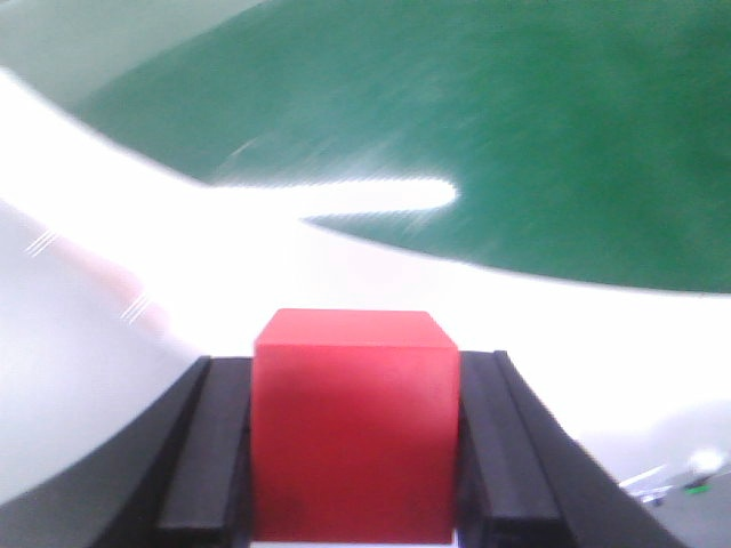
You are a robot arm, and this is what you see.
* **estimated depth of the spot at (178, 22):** 0.55 m
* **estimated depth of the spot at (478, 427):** 0.09 m
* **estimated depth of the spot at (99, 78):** 0.50 m
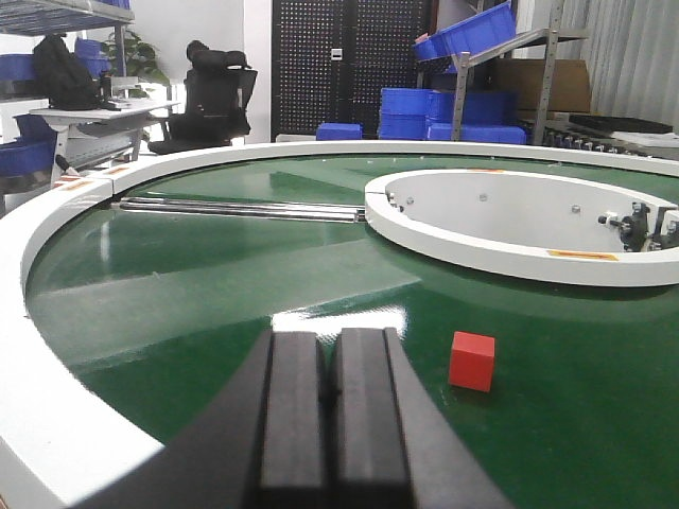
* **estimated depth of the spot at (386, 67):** 4.50 m
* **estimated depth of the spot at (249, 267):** 0.70 m
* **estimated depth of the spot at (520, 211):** 1.23 m
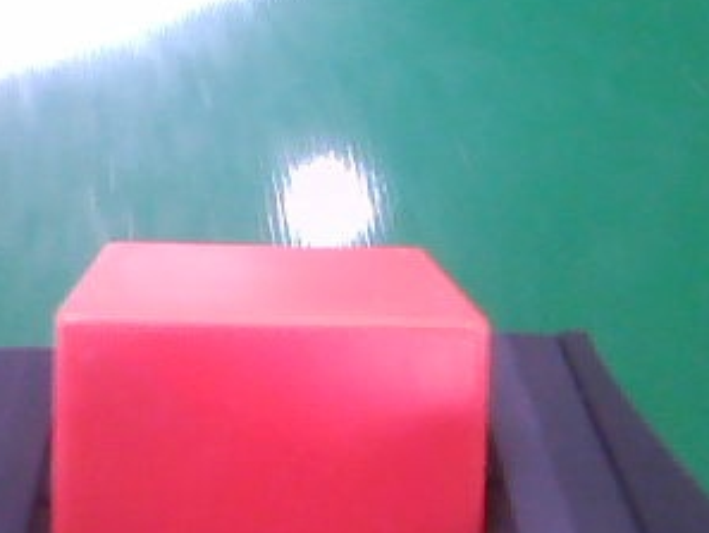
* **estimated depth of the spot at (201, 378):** 0.10 m
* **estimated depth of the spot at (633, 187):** 0.39 m
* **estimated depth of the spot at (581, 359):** 0.11 m
